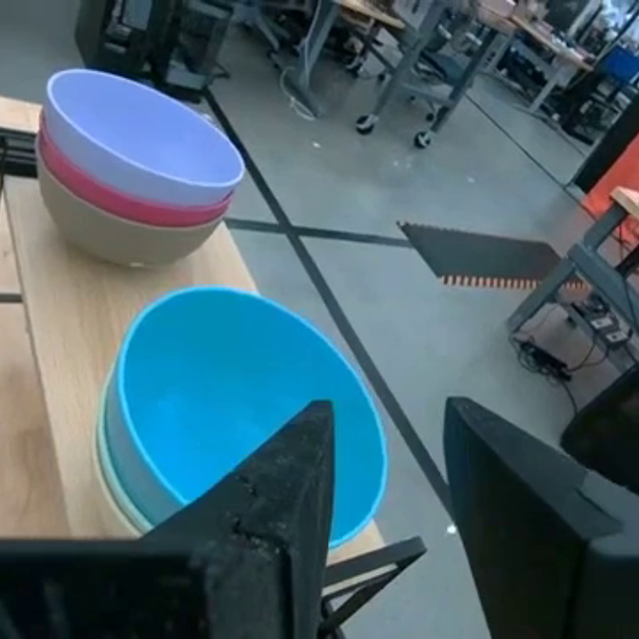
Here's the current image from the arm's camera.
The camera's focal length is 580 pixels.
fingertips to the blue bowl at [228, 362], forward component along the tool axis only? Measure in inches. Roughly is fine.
8
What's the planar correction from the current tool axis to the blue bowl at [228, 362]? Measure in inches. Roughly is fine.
left 3, down 3
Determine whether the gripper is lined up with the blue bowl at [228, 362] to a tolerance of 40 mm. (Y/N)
N
